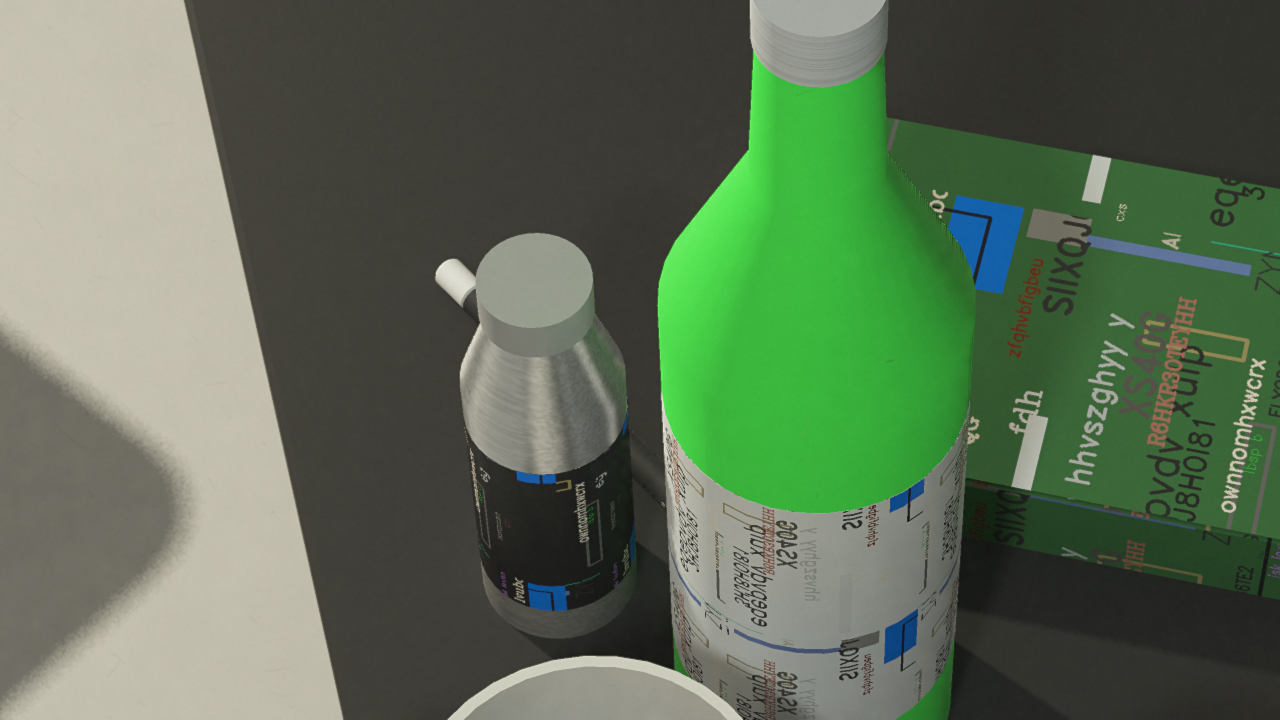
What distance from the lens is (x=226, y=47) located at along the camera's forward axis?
1.242m

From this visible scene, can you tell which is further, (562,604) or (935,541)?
(562,604)

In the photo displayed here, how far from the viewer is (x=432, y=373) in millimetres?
1168

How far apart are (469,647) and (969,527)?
5.72 inches

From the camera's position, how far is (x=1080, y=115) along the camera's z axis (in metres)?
1.216

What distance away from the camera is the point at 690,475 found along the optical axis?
38.32 inches

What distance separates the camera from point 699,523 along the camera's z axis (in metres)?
0.987

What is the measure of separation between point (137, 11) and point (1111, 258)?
4.430 feet

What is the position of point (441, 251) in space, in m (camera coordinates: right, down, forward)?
(-0.060, -0.033, 1.194)

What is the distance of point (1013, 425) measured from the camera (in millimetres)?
1117

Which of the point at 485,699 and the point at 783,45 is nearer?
the point at 783,45

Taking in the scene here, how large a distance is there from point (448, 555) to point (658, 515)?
0.061m

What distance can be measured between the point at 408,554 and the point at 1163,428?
0.216m

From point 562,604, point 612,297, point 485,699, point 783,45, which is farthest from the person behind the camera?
point 612,297

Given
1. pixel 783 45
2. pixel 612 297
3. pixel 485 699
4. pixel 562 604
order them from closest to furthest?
pixel 783 45, pixel 485 699, pixel 562 604, pixel 612 297

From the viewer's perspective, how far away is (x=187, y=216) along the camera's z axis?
2321 mm

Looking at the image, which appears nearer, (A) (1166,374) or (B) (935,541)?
(B) (935,541)

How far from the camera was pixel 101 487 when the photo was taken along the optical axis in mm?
2213

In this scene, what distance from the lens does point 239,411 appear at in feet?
7.348

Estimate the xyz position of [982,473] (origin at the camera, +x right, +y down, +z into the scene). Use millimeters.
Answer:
(95, 32, 1108)

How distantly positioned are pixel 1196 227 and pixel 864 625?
0.696ft

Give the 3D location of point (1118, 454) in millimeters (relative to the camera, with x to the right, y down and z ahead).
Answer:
(134, 26, 1110)

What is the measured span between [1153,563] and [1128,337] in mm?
66
